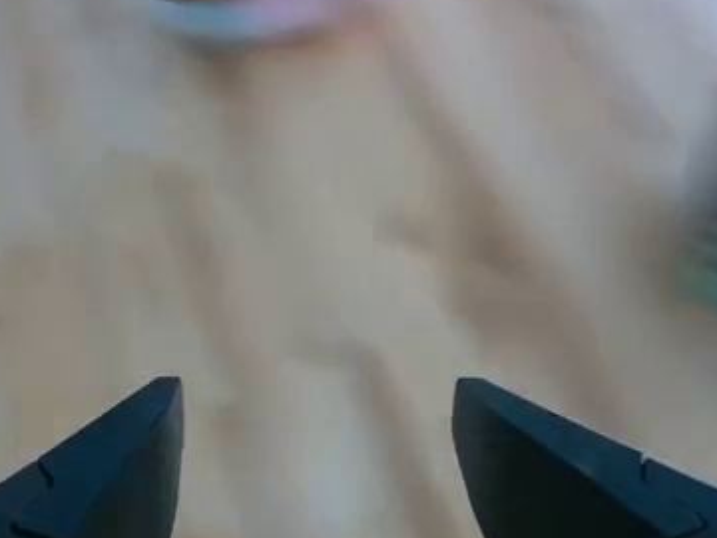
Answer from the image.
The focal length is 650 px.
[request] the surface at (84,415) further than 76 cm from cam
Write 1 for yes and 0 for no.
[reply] 0
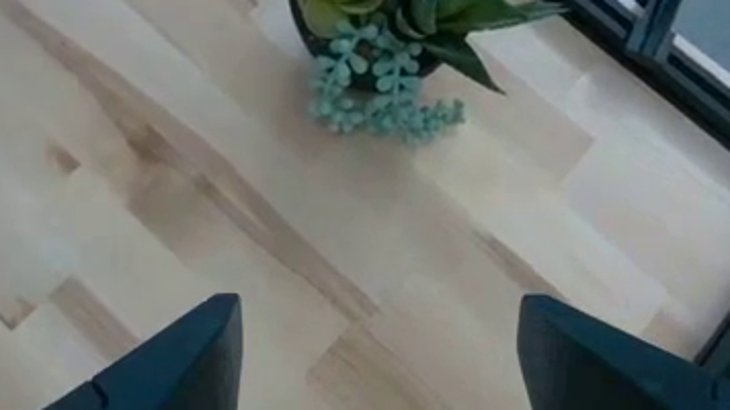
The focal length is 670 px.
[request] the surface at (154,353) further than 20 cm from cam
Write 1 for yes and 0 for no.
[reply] 0
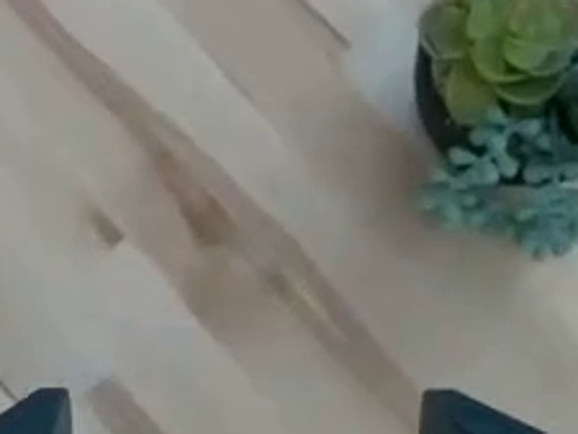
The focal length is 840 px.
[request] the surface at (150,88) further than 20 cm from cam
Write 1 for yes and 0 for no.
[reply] 1
